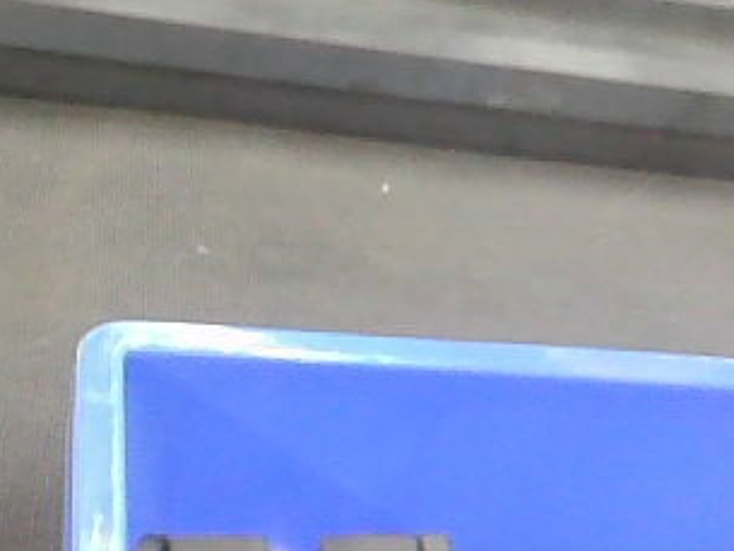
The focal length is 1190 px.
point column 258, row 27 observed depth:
90 centimetres
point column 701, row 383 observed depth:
47 centimetres
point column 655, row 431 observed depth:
48 centimetres
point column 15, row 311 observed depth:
67 centimetres
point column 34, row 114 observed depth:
85 centimetres
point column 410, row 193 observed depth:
87 centimetres
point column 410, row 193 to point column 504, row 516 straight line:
41 centimetres
